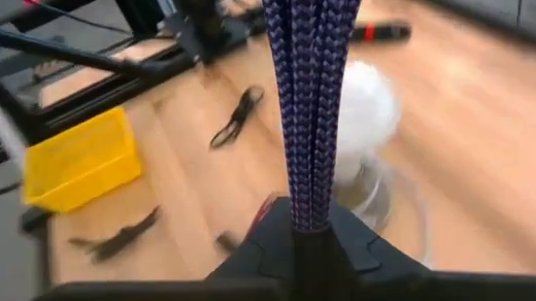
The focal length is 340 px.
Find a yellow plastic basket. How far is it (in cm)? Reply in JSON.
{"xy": [82, 162], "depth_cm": 52.2}
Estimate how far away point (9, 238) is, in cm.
152.1
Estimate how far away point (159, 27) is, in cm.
73.8
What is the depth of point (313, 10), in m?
0.063
